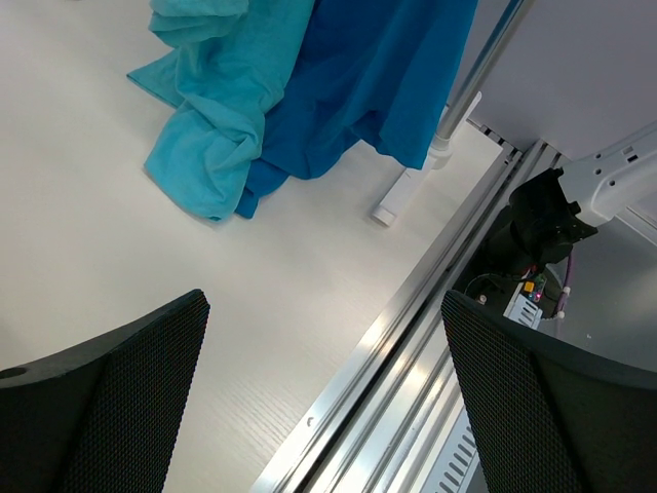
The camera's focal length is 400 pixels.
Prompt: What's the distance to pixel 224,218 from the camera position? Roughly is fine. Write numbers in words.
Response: forty-eight centimetres

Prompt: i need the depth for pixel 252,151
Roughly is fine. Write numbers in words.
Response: forty-eight centimetres

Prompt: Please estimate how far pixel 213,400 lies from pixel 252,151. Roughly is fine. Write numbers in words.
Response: twenty-eight centimetres

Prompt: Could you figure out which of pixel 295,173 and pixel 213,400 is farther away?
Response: pixel 295,173

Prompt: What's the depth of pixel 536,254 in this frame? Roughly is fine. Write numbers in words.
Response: forty-six centimetres

